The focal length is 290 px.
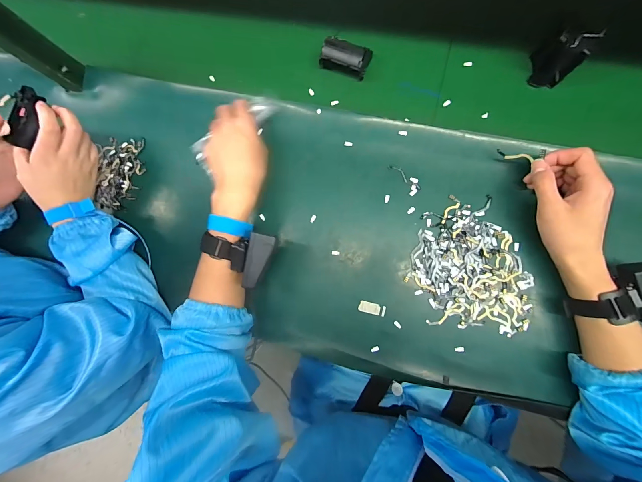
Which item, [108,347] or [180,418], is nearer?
[180,418]

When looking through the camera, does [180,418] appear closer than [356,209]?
Yes

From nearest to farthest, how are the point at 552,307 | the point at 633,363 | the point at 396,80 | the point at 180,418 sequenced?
the point at 180,418, the point at 633,363, the point at 552,307, the point at 396,80

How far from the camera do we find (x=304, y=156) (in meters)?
0.430

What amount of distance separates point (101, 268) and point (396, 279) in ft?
1.324

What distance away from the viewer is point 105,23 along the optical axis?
1.699 ft

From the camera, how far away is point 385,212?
410 millimetres

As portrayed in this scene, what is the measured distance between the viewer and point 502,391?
35.9cm

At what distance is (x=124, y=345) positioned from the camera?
1.176 ft

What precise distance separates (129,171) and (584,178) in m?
0.612

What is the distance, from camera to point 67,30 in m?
0.492

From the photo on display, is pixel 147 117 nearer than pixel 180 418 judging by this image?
No

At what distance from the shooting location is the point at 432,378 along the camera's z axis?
1.244 ft

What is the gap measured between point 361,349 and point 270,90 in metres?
0.406

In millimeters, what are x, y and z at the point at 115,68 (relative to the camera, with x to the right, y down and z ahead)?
(-345, -290, 489)

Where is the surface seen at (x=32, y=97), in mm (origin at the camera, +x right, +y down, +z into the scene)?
(-370, -185, 373)

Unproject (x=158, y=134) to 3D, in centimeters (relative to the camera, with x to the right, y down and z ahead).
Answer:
(-26.1, -17.2, 46.8)

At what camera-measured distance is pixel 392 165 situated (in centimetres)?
41.2

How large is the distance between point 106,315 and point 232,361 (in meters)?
0.181

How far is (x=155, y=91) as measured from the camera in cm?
46.6

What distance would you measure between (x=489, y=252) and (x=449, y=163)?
130mm

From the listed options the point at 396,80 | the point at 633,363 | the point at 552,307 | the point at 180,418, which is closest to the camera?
the point at 180,418

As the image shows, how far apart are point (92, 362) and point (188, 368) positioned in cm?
11.5
